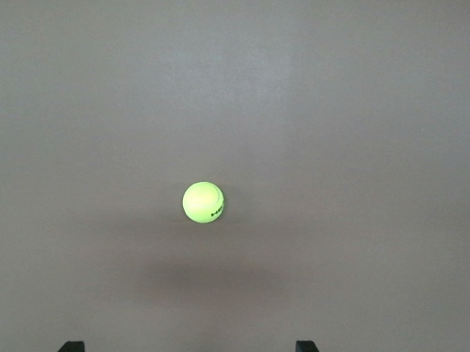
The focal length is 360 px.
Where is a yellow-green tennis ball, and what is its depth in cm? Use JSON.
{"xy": [204, 198], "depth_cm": 54.7}
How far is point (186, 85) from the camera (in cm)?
56.6
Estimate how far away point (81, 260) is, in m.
0.64
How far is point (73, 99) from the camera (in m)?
0.57
